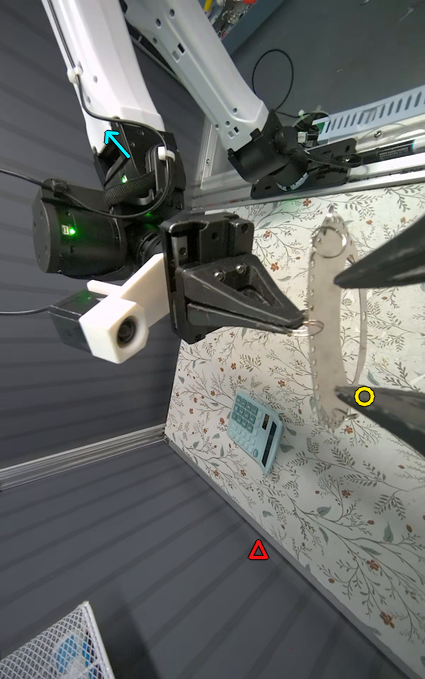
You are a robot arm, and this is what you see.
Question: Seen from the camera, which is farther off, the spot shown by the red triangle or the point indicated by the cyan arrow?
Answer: The spot shown by the red triangle.

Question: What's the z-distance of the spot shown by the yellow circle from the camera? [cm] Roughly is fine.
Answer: 8 centimetres.

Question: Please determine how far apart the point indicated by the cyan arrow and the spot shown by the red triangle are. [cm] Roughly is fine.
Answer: 76 centimetres.

